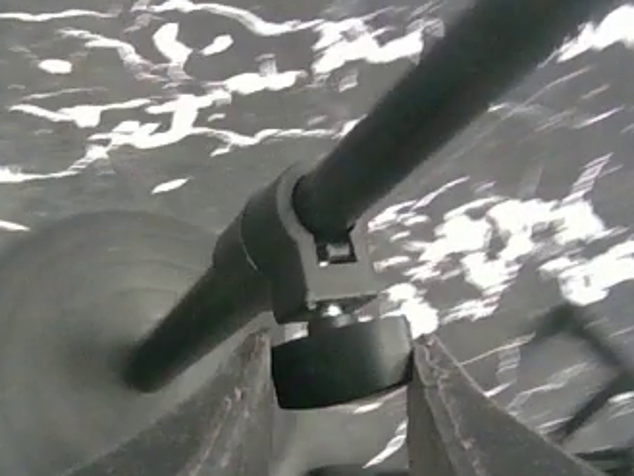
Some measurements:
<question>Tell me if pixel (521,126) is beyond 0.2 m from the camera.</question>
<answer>yes</answer>
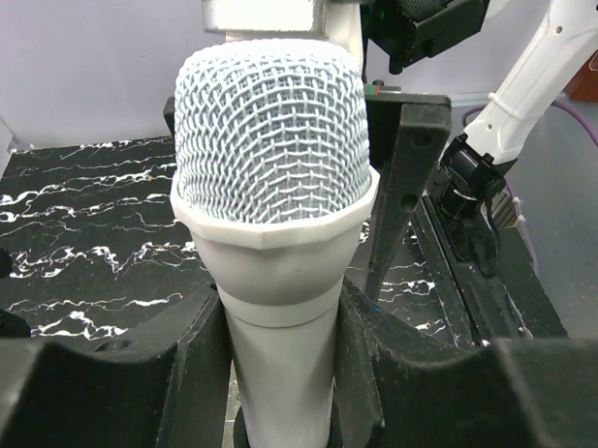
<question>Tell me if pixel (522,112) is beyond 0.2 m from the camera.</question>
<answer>yes</answer>
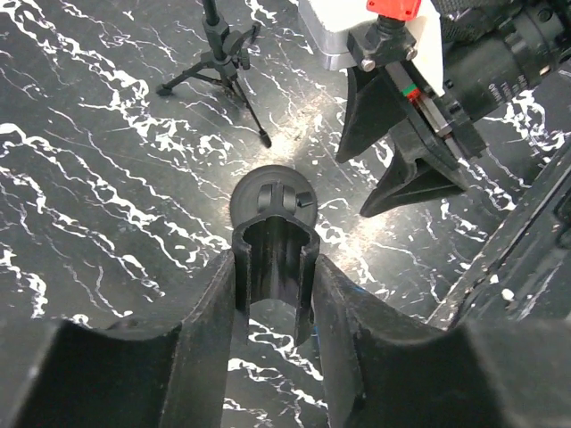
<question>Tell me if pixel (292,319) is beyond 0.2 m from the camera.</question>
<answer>yes</answer>
